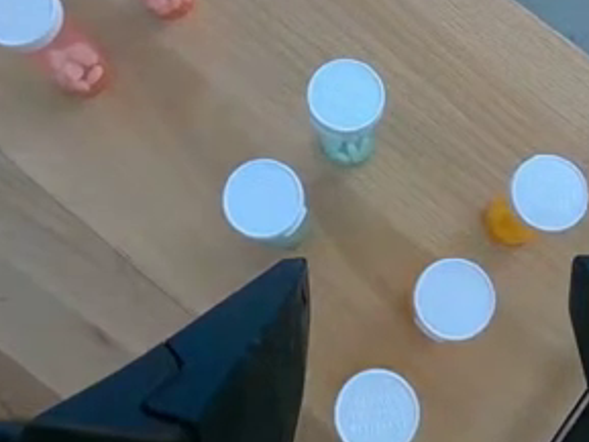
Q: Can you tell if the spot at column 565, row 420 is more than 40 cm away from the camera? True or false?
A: False.
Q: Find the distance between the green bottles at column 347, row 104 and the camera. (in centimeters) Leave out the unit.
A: 22
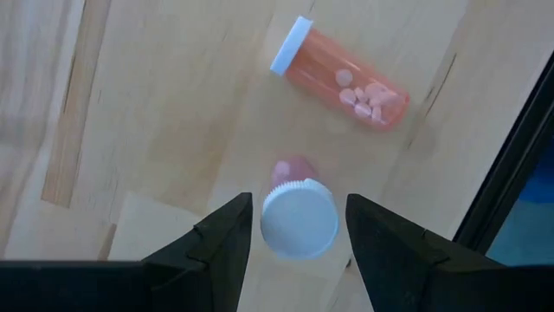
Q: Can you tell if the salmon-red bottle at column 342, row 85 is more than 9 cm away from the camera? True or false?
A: True.
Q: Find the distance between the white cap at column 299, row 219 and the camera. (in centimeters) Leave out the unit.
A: 10
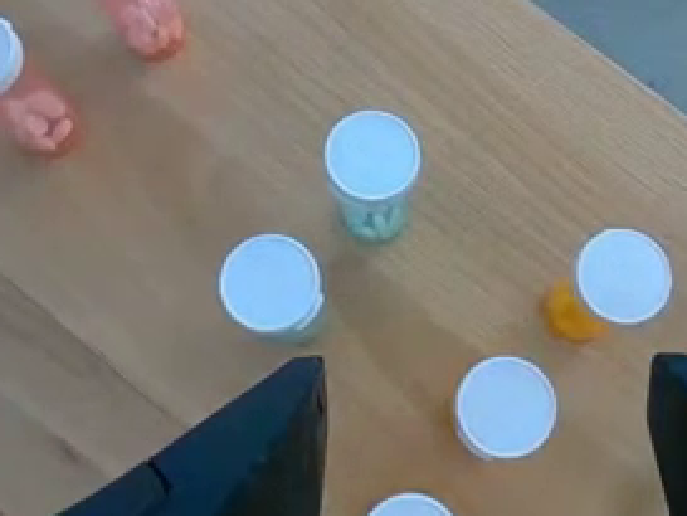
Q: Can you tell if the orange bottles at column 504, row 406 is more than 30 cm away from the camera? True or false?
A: False.
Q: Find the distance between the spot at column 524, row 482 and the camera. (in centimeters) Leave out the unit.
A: 26
